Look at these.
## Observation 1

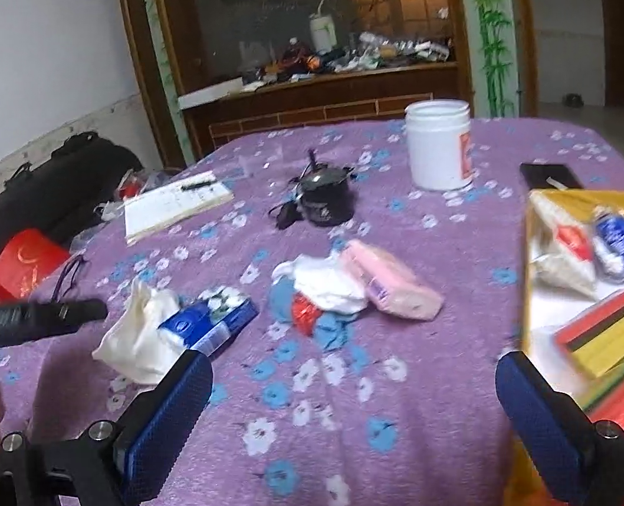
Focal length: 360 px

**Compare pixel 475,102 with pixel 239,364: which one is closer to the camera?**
Pixel 239,364.

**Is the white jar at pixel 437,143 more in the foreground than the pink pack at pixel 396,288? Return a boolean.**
False

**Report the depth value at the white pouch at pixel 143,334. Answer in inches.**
10.8 inches.

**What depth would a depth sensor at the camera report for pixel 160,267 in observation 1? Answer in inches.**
16.7 inches.

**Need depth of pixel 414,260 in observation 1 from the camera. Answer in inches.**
13.1 inches.

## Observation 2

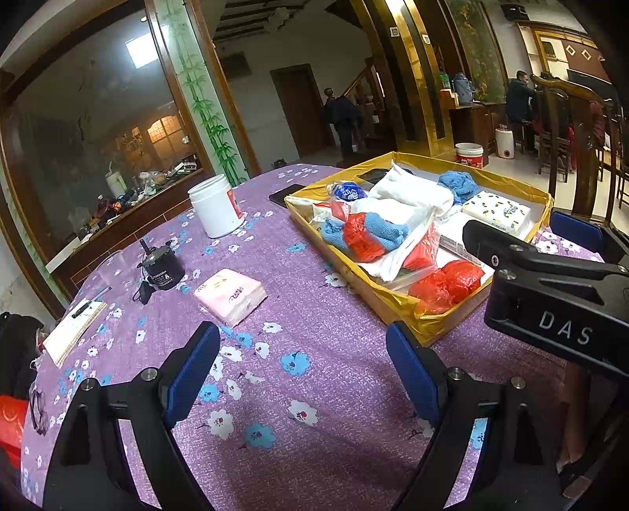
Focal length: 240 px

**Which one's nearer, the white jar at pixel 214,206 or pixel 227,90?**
The white jar at pixel 214,206.

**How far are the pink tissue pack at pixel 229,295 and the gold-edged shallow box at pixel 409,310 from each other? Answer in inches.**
6.9 inches.

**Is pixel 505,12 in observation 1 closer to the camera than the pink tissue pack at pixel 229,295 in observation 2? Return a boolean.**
False

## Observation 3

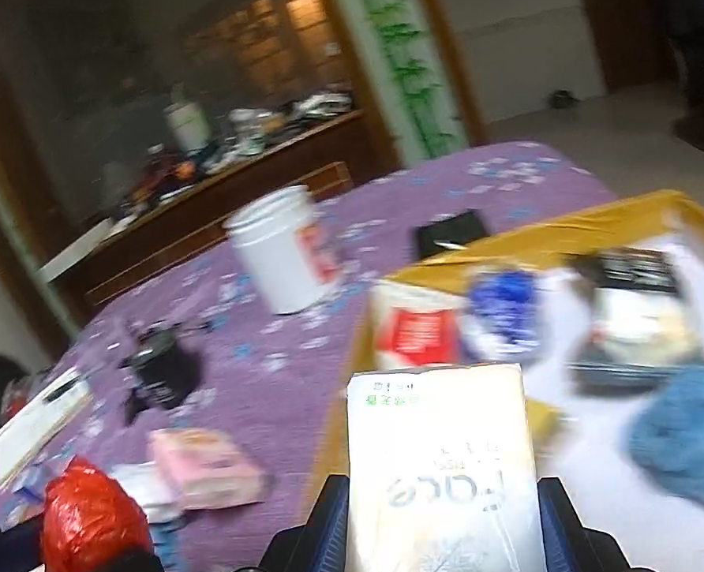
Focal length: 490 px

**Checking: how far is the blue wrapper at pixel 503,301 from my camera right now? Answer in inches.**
10.9 inches.

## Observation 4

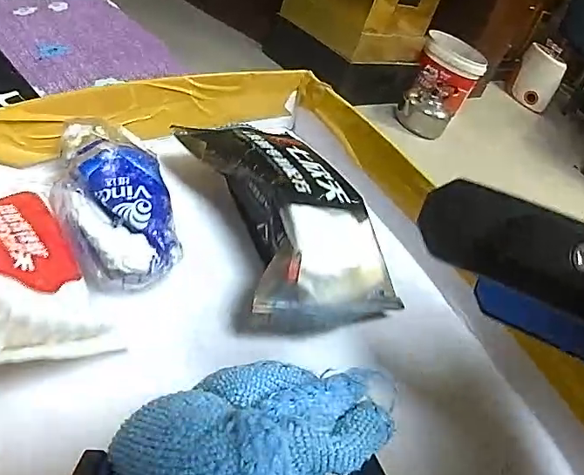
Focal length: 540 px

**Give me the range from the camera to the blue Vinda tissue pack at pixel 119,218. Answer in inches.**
8.2 inches.

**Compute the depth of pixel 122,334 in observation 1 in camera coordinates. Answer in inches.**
10.3 inches.

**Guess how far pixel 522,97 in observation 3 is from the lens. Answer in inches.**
165.9 inches.

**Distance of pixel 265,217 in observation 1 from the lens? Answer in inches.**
19.1 inches.

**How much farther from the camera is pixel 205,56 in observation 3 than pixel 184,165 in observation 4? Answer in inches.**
42.2 inches.

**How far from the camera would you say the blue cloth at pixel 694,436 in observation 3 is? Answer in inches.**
5.4 inches.

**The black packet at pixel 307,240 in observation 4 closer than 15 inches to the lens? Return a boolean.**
True

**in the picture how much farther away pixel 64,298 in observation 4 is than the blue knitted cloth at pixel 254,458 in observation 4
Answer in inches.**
3.0 inches.

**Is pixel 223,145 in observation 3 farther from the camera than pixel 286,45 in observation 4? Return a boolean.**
False

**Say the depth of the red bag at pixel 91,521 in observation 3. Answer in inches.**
4.3 inches.

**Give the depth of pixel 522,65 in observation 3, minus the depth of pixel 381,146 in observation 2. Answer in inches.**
51.7 inches.

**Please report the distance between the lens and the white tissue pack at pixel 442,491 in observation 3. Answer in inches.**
4.0 inches.

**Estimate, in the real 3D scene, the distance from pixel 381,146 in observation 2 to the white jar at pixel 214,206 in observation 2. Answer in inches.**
116.2 inches.

